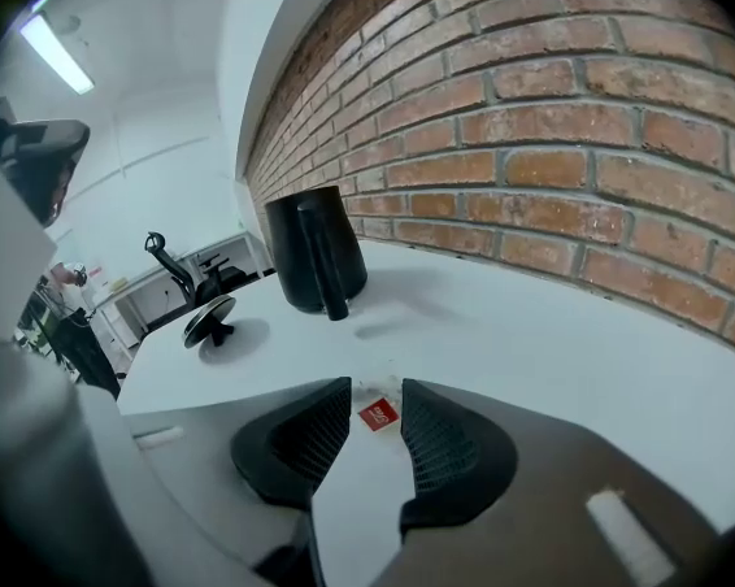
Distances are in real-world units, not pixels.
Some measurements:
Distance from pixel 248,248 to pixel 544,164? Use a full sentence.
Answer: The distance from pixel 544,164 to pixel 248,248 is 244.5 centimetres.
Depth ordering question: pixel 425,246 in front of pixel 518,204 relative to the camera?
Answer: no
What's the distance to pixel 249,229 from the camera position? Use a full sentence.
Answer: Seen from the camera, pixel 249,229 lies at a depth of 213.9 centimetres.
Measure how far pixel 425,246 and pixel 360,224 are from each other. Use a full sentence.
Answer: The 3D distance between pixel 425,246 and pixel 360,224 comes to 21.8 centimetres.
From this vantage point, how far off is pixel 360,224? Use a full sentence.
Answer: From where the picture was taken, pixel 360,224 is about 50.4 centimetres away.
